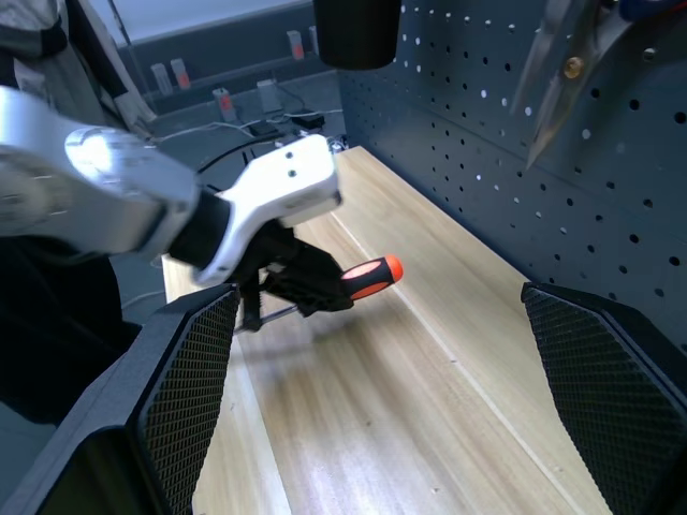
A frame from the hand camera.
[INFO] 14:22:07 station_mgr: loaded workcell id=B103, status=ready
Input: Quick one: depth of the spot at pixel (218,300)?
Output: 9.0 cm.
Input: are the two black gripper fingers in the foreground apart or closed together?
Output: Apart, with nothing between their tips
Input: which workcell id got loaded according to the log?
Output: B103
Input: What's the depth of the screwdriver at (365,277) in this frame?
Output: 33.5 cm.
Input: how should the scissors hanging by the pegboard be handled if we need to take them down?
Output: Grip them by the handles and keep clear of the blades.
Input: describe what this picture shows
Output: A robot arm is holding a screwdriver with an orange and black handle over a wooden tabletop, next to a dark pegboard with scissors in front of it, with a gripper's two black fingers in the foreground.
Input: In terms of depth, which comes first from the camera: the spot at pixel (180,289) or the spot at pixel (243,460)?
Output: The spot at pixel (243,460).
